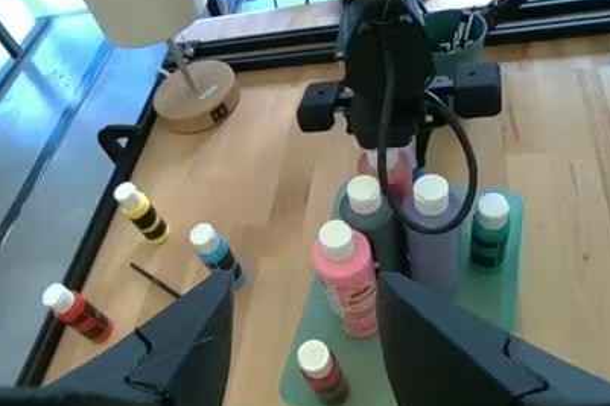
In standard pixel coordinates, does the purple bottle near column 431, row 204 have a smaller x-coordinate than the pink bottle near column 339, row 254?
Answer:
No.
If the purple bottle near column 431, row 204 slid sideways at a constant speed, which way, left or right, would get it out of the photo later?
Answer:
Left.
